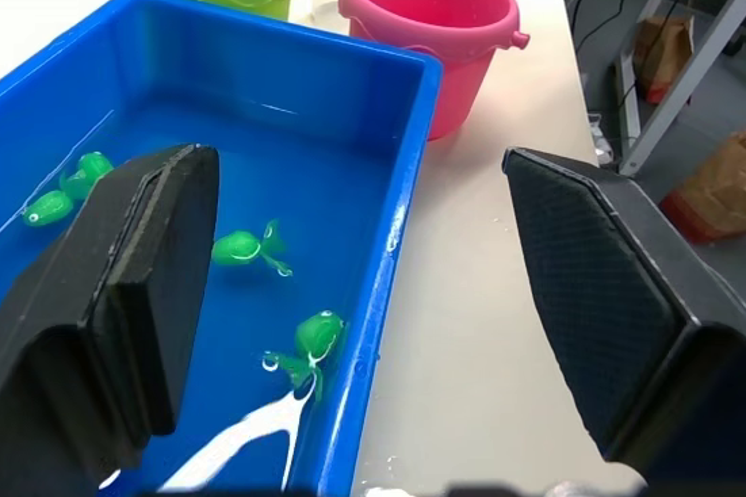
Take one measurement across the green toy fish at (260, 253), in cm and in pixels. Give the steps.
Real span ~ 2.9 cm
Opposite edges: (223, 265), (283, 247)
Apparent span = sqrt((283 - 223)**2 + (265 - 247)**2) = 63 px
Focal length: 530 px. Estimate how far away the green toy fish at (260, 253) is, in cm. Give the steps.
Distance from the camera = focal length * real span / apparent span = 530 * 2.9 / 63 = 24.4 cm
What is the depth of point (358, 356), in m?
0.14
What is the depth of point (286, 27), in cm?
28.3
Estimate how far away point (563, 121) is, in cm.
38.7
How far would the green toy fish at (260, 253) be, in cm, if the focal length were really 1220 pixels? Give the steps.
Distance from the camera = focal length * real span / apparent span = 1220 * 2.9 / 63 = 56.2 cm
